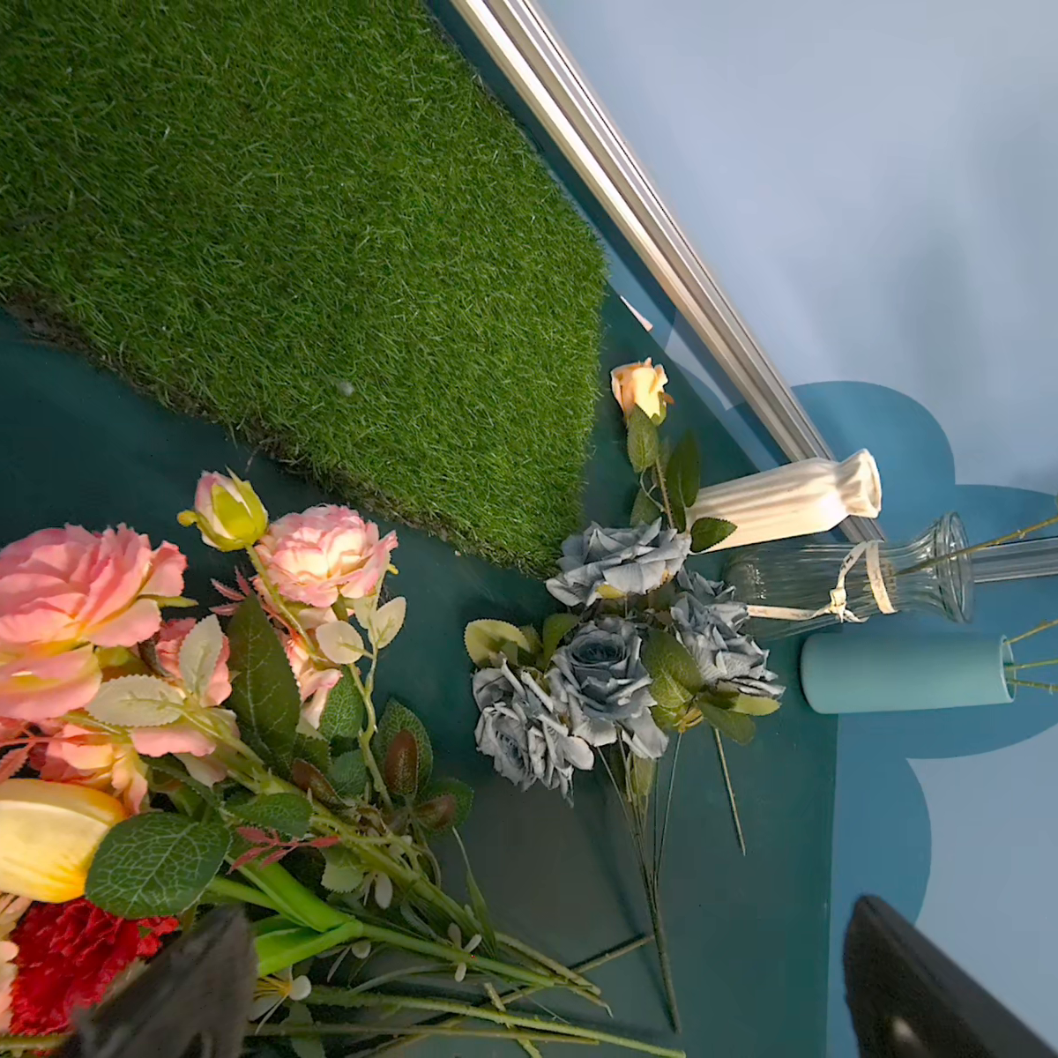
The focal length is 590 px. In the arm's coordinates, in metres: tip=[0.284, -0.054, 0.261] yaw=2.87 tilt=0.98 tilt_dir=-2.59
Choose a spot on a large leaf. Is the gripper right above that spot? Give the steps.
Large leaf: pixel (157, 861)
Where the gripper would land: (200, 784)
Offset right in the image: about -0.016 m
Offset up in the image: about -0.019 m
Image right, in the arm's axes = (cos(yaw), sin(yaw)) = (cos(2.87), sin(2.87)) = (-0.963, 0.268)
Image up, in the arm's axes = (-sin(yaw), cos(yaw)) = (-0.268, -0.963)
Move = offset right * image right + offset up * image up = -0.016 * (-0.963, 0.268) + (-0.019) * (-0.268, -0.963) = (0.021, 0.014) m
Target = tip + move = (0.284, -0.054) + (0.021, 0.014) = (0.305, -0.040) m
Distance to move = sqrt(0.021^2 + 0.014^2) = 0.025 m
Lined up (within 0.02 m)? 0.025 >= 0.02, so no
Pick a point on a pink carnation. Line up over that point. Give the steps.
Pink carnation: pixel (322, 553)
Where the gripper would land: (200, 784)
Offset right in the image: about 0.038 m
Offset up in the image: about 0.086 m
Image right, in the arm's axes = (cos(yaw), sin(yaw)) = (cos(2.87), sin(2.87)) = (-0.963, 0.268)
Image up, in the arm's axes = (-sin(yaw), cos(yaw)) = (-0.268, -0.963)
Move = offset right * image right + offset up * image up = 0.038 * (-0.963, 0.268) + 0.086 * (-0.268, -0.963) = (-0.060, -0.073) m
Target = tip + move = (0.284, -0.054) + (-0.060, -0.073) = (0.224, -0.127) m
Distance to move = sqrt((-0.060)^2 + (-0.073)^2) = 0.094 m
Already lined up (within 0.02 m)? 0.094 >= 0.02, so no
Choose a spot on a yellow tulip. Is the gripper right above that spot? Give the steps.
Yellow tulip: pixel (27, 831)
Where the gripper would land: (200, 784)
Offset right in the image: about -0.049 m
Offset up in the image: about -0.006 m
Image right, in the arm's axes = (cos(yaw), sin(yaw)) = (cos(2.87), sin(2.87)) = (-0.963, 0.268)
Image up, in the arm's axes = (-sin(yaw), cos(yaw)) = (-0.268, -0.963)
Move = offset right * image right + offset up * image up = -0.049 * (-0.963, 0.268) + (-0.006) * (-0.268, -0.963) = (0.049, -0.007) m
Target = tip + move = (0.284, -0.054) + (0.049, -0.007) = (0.333, -0.061) m
Distance to move = sqrt(0.049^2 + (-0.007)^2) = 0.049 m
Lined up (within 0.02 m)? 0.049 >= 0.02, so no
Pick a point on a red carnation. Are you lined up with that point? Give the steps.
Red carnation: pixel (80, 945)
Where the gripper would land: (200, 784)
Offset right in the image: about -0.030 m
Offset up in the image: about -0.046 m
Image right, in the arm's axes = (cos(yaw), sin(yaw)) = (cos(2.87), sin(2.87)) = (-0.963, 0.268)
Image up, in the arm's axes = (-sin(yaw), cos(yaw)) = (-0.268, -0.963)
Move = offset right * image right + offset up * image up = -0.030 * (-0.963, 0.268) + (-0.046) * (-0.268, -0.963) = (0.041, 0.036) m
Target = tip + move = (0.284, -0.054) + (0.041, 0.036) = (0.325, -0.018) m
Distance to move = sqrt(0.041^2 + 0.036^2) = 0.055 m
Lined up (within 0.02 m)? 0.055 >= 0.02, so no
